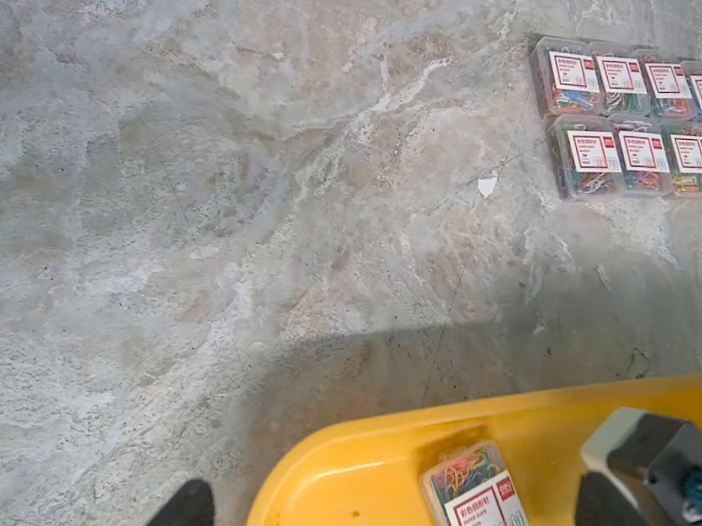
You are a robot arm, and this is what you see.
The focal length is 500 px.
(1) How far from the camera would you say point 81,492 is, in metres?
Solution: 0.291 m, roughly.
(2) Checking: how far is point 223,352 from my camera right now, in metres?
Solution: Estimated at 0.321 m.
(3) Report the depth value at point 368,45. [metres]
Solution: Approximately 0.393 m.
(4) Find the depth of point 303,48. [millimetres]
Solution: About 379 mm.
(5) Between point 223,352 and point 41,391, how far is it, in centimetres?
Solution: Estimated: 9.4 cm.
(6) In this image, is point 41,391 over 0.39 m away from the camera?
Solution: no
